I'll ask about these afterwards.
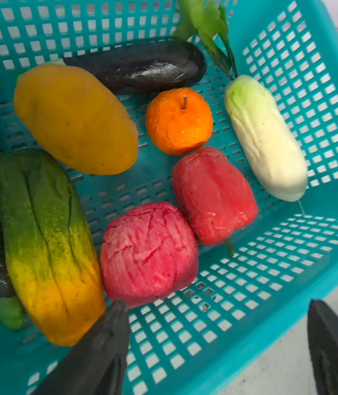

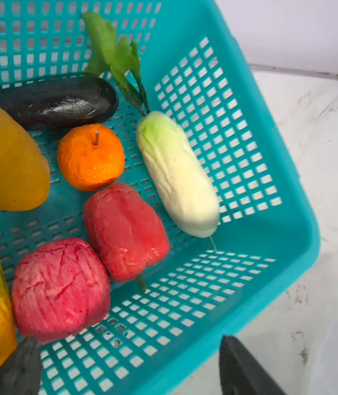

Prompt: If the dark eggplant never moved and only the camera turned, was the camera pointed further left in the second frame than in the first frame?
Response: No.

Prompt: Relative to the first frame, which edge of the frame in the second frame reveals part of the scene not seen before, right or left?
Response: Right.

